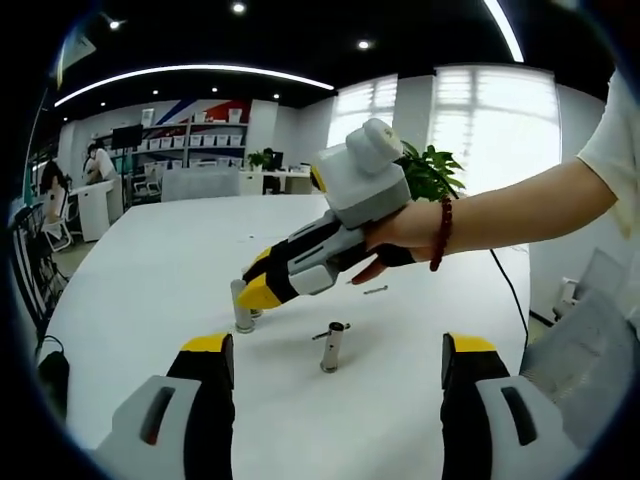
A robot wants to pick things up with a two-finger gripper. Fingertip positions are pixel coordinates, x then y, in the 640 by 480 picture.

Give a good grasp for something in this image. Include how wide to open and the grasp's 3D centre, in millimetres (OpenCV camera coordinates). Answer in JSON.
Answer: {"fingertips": [[315, 353], [346, 344]], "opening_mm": 33, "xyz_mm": [-2, 100, 184]}

